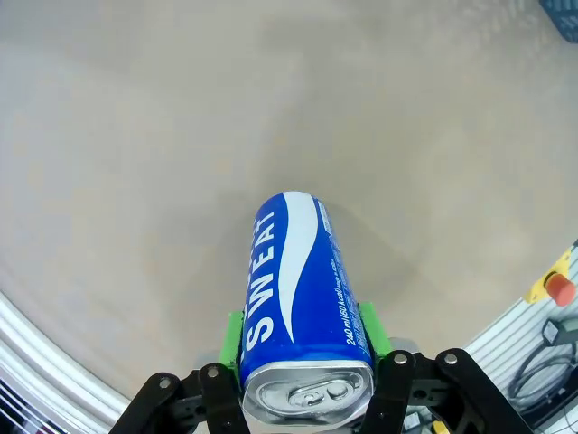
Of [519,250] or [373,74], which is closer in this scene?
[373,74]

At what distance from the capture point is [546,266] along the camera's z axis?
26.3 centimetres

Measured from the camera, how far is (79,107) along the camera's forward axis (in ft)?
0.681

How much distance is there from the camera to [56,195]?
23.7 cm

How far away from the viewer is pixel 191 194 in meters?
0.238

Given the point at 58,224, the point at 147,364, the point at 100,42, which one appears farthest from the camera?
the point at 147,364

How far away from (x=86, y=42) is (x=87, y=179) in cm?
11.4

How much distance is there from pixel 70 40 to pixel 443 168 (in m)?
0.315

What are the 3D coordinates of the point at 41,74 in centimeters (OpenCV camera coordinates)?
(-21.7, -13.6, 19.3)

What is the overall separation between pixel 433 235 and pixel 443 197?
0.107 feet

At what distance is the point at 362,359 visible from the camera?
4.02 inches

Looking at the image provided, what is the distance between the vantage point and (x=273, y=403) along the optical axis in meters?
0.110

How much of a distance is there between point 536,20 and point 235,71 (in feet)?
0.824

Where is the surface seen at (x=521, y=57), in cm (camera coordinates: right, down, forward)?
(18.0, -14.0, 18.7)

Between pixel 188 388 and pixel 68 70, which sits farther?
pixel 68 70

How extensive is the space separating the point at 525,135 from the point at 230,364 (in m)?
0.268

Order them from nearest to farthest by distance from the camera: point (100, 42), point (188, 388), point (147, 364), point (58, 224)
point (188, 388) → point (100, 42) → point (58, 224) → point (147, 364)

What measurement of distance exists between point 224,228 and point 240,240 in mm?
16

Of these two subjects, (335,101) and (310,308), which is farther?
(335,101)

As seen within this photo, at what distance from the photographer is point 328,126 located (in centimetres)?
21.7

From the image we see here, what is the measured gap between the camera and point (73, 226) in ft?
0.817

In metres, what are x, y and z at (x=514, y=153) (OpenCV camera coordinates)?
(0.179, -0.066, 0.220)

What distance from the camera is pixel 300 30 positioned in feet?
0.625
